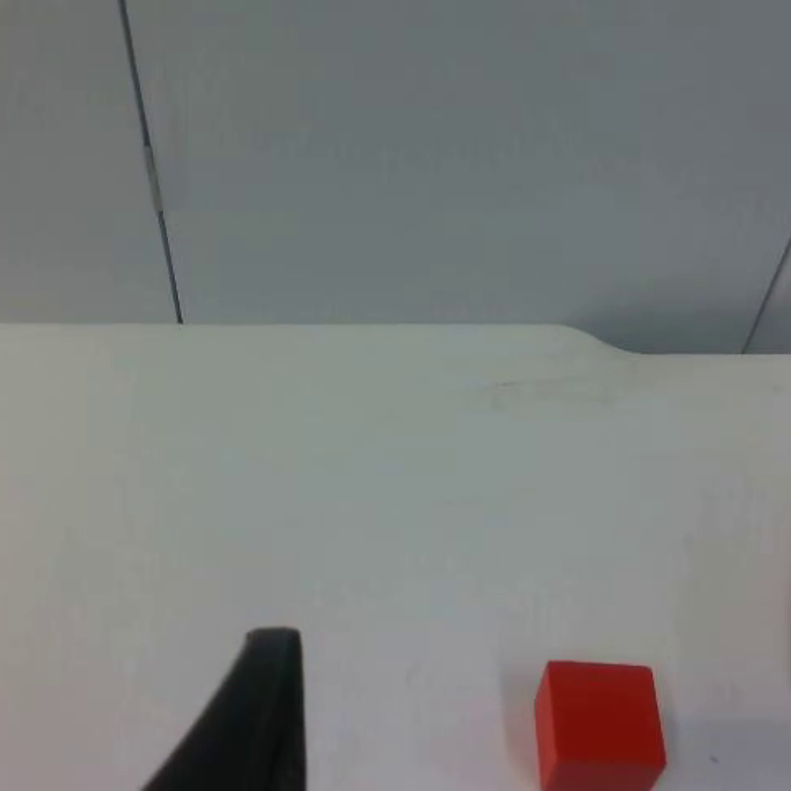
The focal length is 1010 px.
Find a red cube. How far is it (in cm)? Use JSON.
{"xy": [600, 742], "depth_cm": 46.1}
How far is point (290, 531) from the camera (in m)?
0.597
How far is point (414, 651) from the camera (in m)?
0.545
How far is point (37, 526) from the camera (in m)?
0.599
